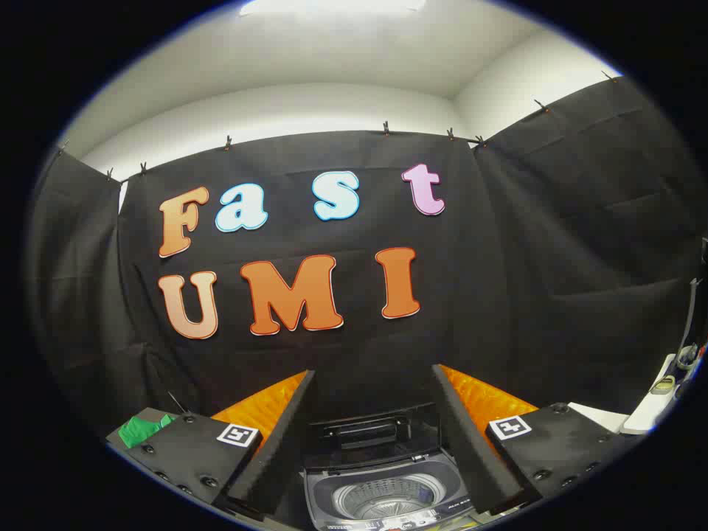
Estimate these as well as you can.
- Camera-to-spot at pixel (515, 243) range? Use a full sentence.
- Along the camera's viewing axis, the spot at pixel (515, 243) is 38.6 inches out.
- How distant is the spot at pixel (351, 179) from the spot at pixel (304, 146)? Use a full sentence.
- The distance separating the spot at pixel (304, 146) and the spot at pixel (351, 179) is roughly 13.4 inches.
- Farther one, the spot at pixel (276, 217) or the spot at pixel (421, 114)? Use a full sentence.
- Of the spot at pixel (276, 217) and the spot at pixel (421, 114), the more distant from the viewpoint is the spot at pixel (421, 114).
